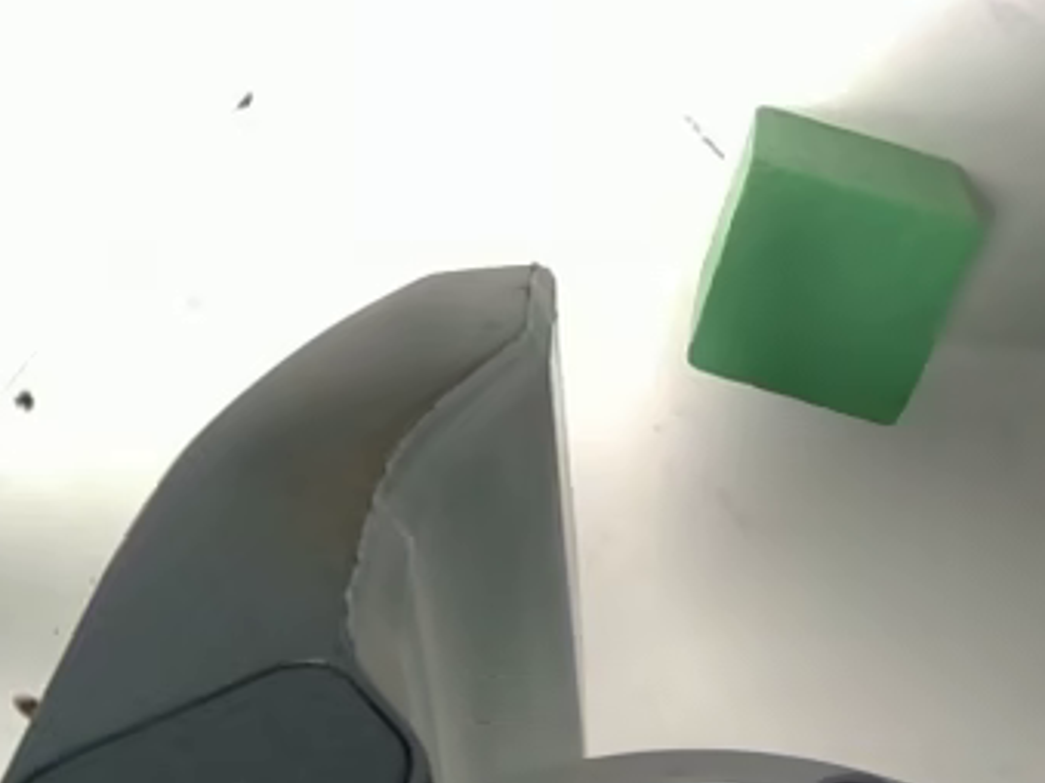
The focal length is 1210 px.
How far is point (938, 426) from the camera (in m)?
0.258
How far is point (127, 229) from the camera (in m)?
0.271
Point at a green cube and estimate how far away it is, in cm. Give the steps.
Location: (849, 232)
Opposite edges: (716, 231), (948, 305)
Size in the image = sqrt((948 - 716)^2 + (305 - 231)^2) = 244 px
True size ≈ 4.1 cm
Depth = focal length * true size / size in the image = 1210 * 4.1 / 244 = 20.3 cm
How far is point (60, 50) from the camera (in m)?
0.254
